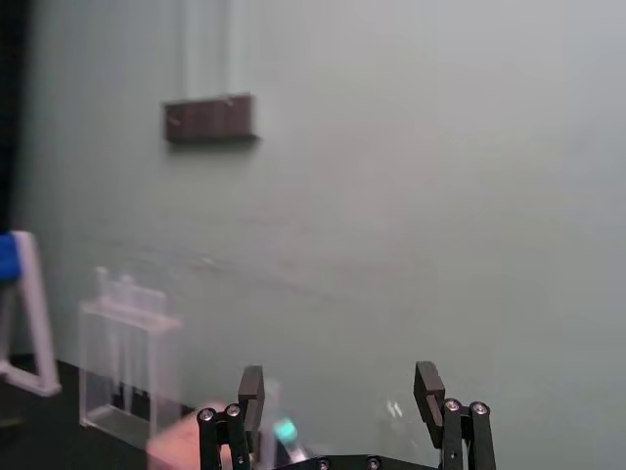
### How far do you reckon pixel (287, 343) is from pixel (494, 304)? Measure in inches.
17.3 in

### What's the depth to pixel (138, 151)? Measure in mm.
1022 mm

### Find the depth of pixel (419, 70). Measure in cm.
69.5 cm

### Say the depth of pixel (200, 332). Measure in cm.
97.3 cm

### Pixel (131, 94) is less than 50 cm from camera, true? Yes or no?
No

